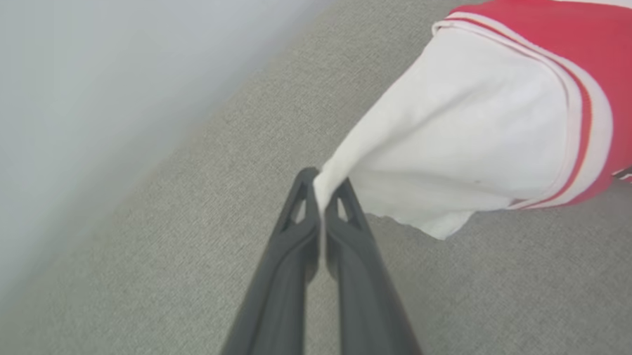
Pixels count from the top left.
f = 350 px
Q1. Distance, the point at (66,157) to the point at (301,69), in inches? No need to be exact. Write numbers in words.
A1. Thirteen inches

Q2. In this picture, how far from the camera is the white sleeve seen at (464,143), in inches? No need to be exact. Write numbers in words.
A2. Five inches

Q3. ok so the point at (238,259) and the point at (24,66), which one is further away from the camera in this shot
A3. The point at (24,66)

